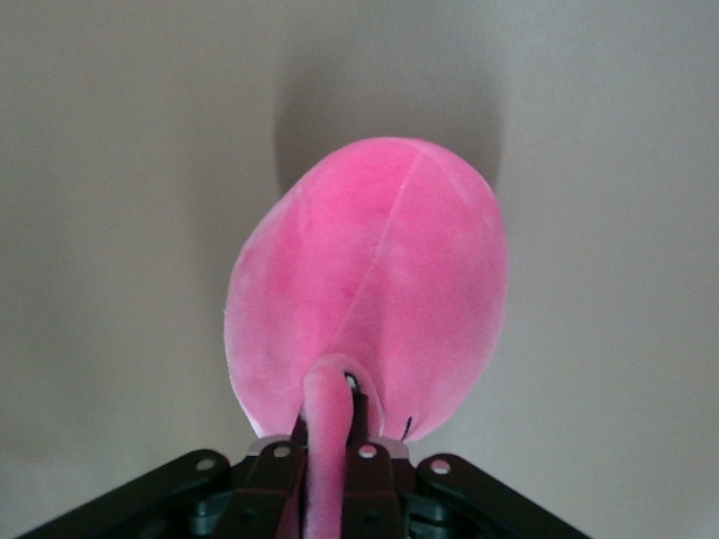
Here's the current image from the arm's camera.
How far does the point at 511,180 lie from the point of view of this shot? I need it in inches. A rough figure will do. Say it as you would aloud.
Eleven inches

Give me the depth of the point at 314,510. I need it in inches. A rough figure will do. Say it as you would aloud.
Five inches

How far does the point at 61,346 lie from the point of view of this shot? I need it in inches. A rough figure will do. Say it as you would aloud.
Eighteen inches

